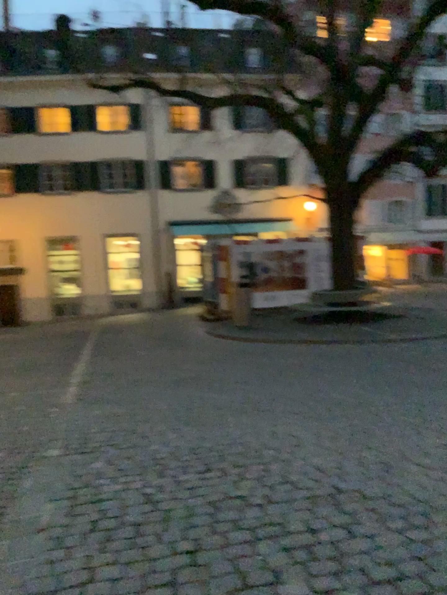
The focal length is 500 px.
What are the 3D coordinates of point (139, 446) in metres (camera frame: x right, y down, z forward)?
(-0.67, 1.27, 4.05)

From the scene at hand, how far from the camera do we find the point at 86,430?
14.9 feet

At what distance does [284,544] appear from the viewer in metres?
2.49

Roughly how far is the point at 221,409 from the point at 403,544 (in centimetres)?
268

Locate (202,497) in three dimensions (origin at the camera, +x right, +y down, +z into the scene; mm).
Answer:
(-123, 1272, 3061)

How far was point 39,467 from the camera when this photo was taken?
3.72 m

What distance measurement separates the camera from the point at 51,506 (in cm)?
306

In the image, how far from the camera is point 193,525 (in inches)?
107

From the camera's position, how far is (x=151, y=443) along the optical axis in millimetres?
4090

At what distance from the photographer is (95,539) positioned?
265 centimetres

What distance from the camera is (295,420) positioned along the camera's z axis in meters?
4.52

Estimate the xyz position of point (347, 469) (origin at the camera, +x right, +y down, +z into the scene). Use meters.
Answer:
(0.85, 1.22, 3.39)

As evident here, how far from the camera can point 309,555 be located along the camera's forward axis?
93.7 inches

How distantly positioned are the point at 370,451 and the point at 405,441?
0.36 m
